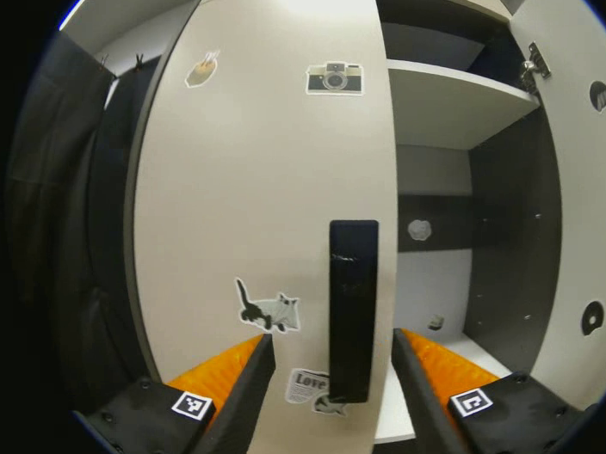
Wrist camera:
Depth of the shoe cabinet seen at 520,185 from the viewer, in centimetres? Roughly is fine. 30cm
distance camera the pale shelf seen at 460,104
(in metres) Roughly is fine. 0.28m
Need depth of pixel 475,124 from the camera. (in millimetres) 326mm
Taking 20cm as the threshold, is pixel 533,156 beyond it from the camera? yes
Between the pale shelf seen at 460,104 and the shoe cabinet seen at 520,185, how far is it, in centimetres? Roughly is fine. 16cm
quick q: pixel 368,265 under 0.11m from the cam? no
